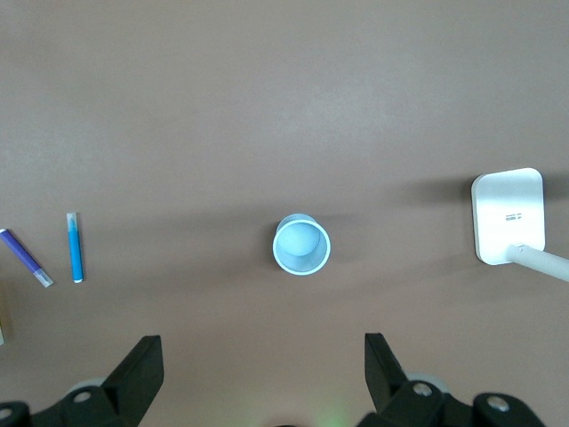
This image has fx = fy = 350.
(1) How much distance separates the camera from the surface at (244,33) in cm? A rough figure will do.
Solution: 57 centimeters
(2) Estimate depth: the surface at (484,261). Use cm. A rough figure will do.
Solution: 62 centimeters
(3) What's the range from the camera to the surface at (467,121) in cm? A rough figure will do.
Solution: 59 centimeters
(4) Measure how far the surface at (441,175) and the surface at (244,33) are from each other. Use cm. A rough figure will do.
Solution: 42 centimeters
(5) Q: distance between the surface at (17,29) and the surface at (298,390) in cm? A rough figure will do.
Solution: 82 centimeters
